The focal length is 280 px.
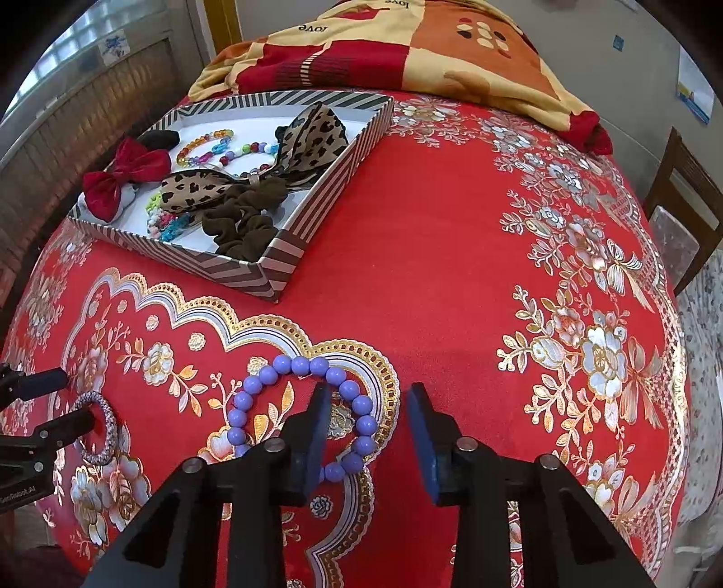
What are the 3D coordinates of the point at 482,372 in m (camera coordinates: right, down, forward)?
(0.061, 0.026, 0.132)

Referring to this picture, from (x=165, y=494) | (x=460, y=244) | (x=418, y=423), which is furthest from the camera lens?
(x=460, y=244)

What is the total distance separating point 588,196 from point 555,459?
0.948 feet

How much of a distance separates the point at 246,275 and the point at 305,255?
0.153 ft

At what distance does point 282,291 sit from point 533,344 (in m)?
0.145

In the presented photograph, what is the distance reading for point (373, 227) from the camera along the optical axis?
0.172 meters

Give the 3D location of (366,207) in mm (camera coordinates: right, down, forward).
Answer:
(2, -78, 181)

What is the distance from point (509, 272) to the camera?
0.158 metres

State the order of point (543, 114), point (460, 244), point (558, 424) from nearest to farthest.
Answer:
point (558, 424) < point (460, 244) < point (543, 114)

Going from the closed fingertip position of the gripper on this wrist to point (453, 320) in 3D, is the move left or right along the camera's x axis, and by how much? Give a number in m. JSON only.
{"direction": "right", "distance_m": 0.047}

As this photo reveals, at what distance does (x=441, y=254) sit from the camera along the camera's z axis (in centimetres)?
16.3

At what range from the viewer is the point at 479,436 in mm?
119

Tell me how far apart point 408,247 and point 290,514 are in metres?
0.160

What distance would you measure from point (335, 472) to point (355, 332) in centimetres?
6.9

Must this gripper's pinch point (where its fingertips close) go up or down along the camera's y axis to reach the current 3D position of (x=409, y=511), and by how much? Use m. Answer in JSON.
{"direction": "down", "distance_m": 0.051}

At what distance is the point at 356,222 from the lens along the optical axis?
174mm

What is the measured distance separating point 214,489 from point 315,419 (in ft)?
0.141

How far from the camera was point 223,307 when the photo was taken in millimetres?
149

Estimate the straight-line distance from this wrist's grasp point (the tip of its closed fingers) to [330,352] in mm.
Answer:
29

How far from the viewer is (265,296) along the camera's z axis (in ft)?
0.468

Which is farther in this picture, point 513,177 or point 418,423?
point 513,177

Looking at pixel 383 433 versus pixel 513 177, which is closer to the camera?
pixel 383 433

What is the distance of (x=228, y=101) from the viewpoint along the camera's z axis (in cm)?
23.9

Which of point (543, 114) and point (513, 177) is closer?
point (513, 177)

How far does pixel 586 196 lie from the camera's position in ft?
0.666

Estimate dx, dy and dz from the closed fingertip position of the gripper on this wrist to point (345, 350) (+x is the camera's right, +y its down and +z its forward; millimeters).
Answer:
(-10, -22, 9)

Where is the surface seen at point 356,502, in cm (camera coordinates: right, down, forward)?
(-0.3, 8.2, 10.7)
